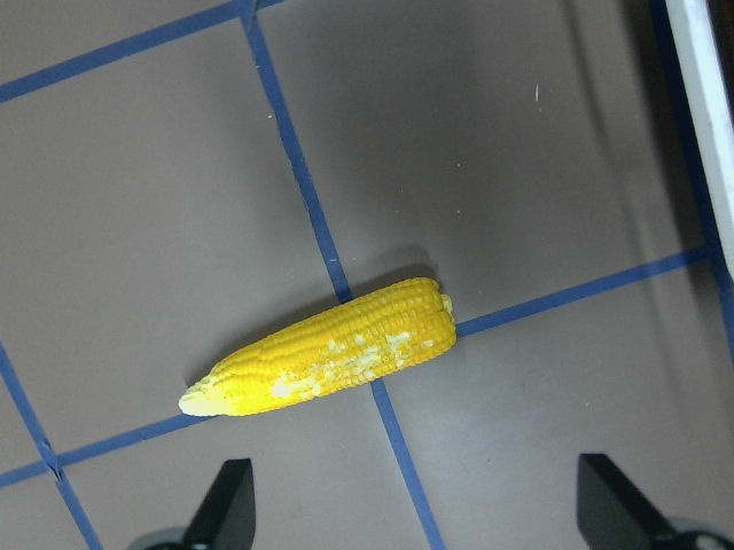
> Does the gap between the lens and the point at (x=163, y=372) exceed 0.18 metres?
A) No
B) Yes
B)
> Does the gap between the lens and the point at (x=702, y=233) exceed 0.5 metres?
A) No
B) Yes
A)
> Does the gap between the lens and the point at (x=584, y=87) exceed 0.2 metres?
A) No
B) Yes
B)
